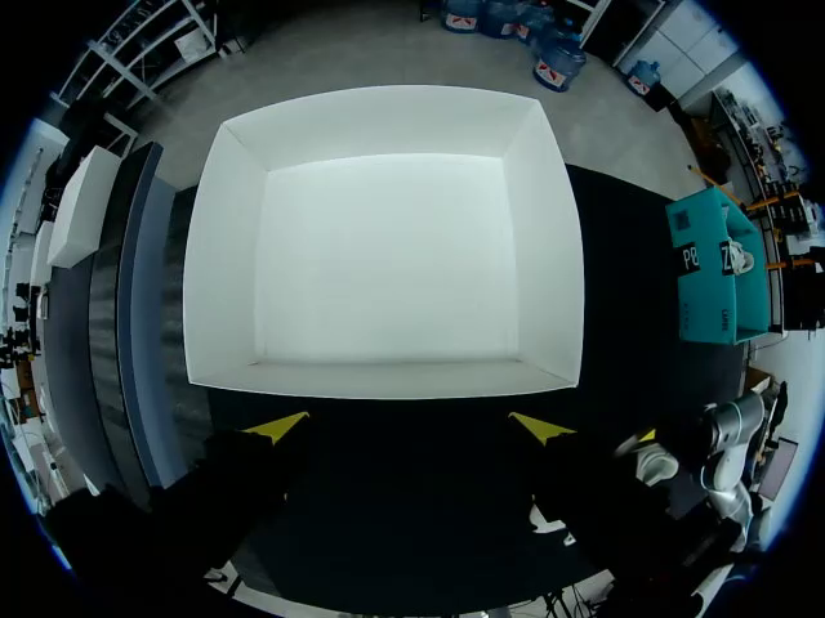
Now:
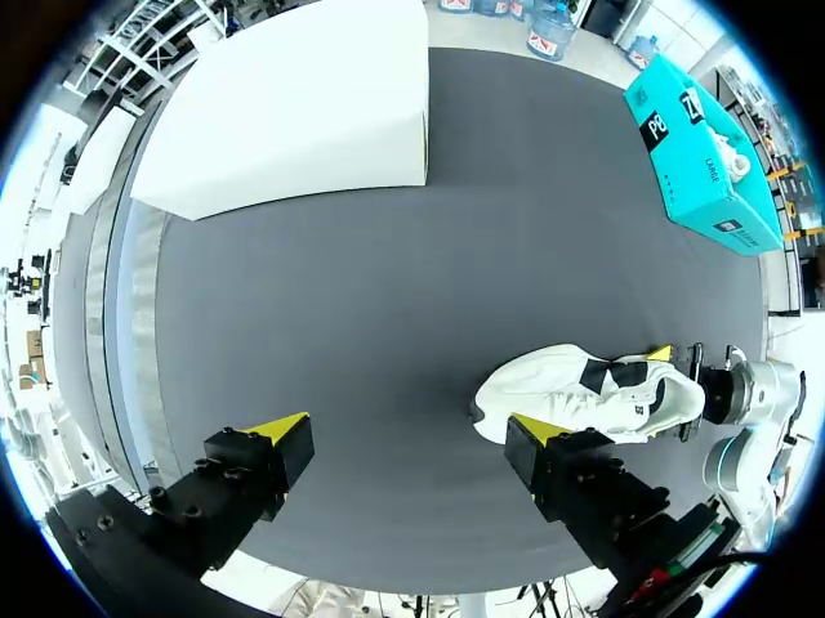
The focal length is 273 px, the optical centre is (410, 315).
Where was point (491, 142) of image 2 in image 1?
hidden
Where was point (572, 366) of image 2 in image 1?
hidden
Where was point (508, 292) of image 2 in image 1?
hidden
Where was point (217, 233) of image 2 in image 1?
hidden
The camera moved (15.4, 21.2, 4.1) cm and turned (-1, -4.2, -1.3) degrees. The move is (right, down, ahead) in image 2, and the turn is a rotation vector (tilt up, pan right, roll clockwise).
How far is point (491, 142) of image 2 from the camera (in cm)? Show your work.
In image 1: hidden, so can't triangulate
Depth: about 28.8 cm
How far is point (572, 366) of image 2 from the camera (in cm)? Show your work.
In image 1: hidden, so can't triangulate
Depth: about 24.3 cm
